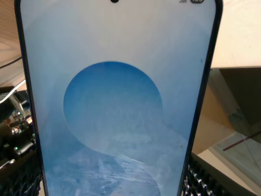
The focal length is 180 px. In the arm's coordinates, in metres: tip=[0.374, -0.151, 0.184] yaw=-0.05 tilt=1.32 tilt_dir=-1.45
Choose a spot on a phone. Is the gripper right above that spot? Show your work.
Phone: pixel (112, 109)
Going straight down, the gripper lands at: (111, 160)
Gap right in the picture ≈ 0.018 m
Gap up in the picture ≈ 0.015 m
Picture right, in the arm's axes = (cos(yaw), sin(yaw)) = (cos(-0.05), sin(-0.05)) = (0.999, -0.050)
Picture up, in the arm's axes = (-sin(yaw), cos(yaw)) = (0.050, 0.999)
Move = gap right × picture right + gap up × picture up = 0.018 × (0.999, -0.050) + 0.015 × (0.050, 0.999) = (0.019, 0.014) m
Target = tip + move = (0.374, -0.151) + (0.019, 0.014) = (0.393, -0.137) m
Length of the move = √(0.019² + 0.014²) = 0.024 m
Lined up (within 0.02 m)? 0.024 ≥ 0.02, so no
